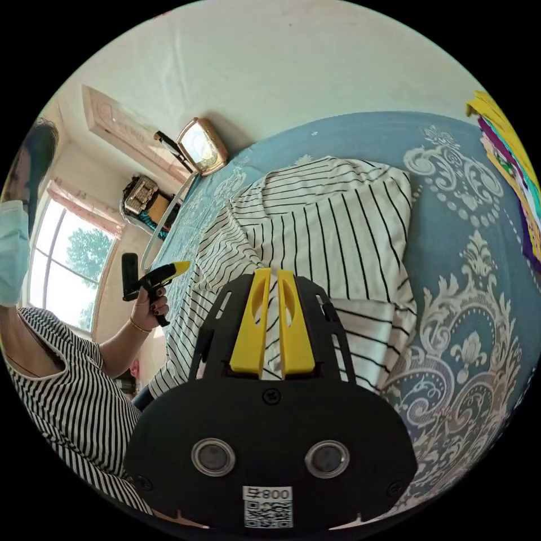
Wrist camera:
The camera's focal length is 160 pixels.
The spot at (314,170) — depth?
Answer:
approximately 37.1 cm
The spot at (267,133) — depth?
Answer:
approximately 67.1 cm
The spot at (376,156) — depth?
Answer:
approximately 26.6 cm
